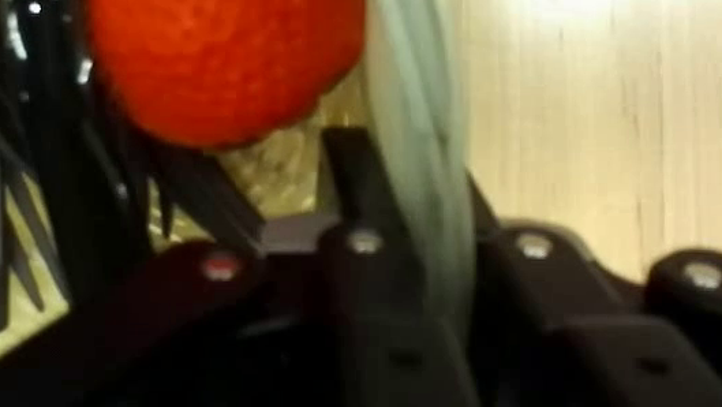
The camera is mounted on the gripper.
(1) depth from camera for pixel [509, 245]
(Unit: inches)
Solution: 5.2 inches
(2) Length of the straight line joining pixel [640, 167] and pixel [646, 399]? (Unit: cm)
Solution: 24.1 centimeters
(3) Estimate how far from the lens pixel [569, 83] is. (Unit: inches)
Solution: 13.0 inches
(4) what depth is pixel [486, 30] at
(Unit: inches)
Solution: 13.2 inches
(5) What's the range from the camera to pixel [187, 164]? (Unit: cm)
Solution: 18.4 centimeters
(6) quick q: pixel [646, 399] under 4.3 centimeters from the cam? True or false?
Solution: False
